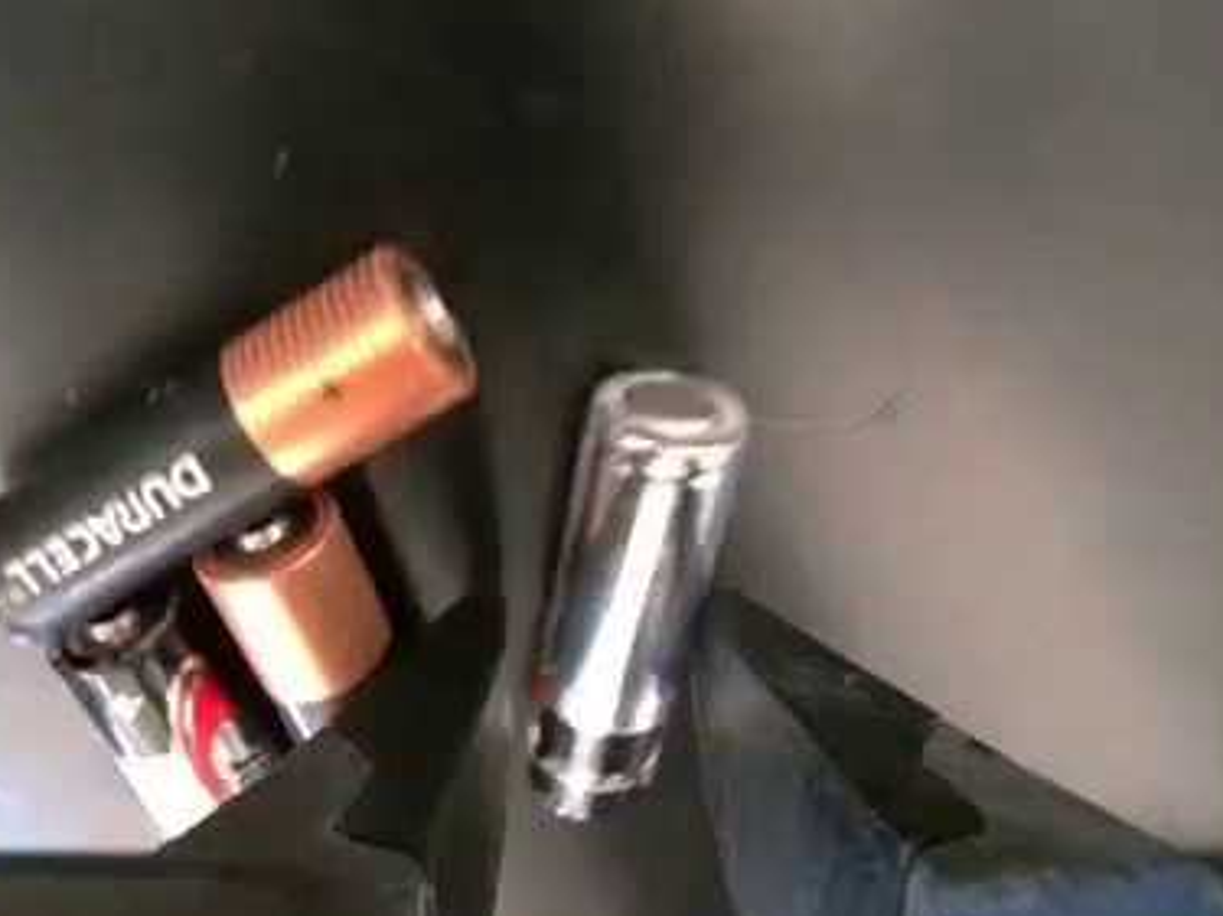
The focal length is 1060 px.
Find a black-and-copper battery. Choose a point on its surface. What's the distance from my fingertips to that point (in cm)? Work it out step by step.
Where the fingertips would meet: pixel (592, 643), depth ≈ 10.9 cm
Black-and-copper battery: pixel (344, 369), depth ≈ 8.6 cm
Forward = object depth - fingertip depth = 8.6 - 10.9 = -2.3 cm
Right of the fingertips ≈ -2.2 cm
Down from the fingertips ≈ -2.6 cm
Distance = √(forward² + right² + down²) = √((-2.3)² + (-2.2)² + (-2.6)²) = 4.1 cm
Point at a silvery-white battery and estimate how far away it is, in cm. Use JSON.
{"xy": [663, 438], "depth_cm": 9.4}
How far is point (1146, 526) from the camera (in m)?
0.118
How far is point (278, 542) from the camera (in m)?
0.095
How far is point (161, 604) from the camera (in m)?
0.101
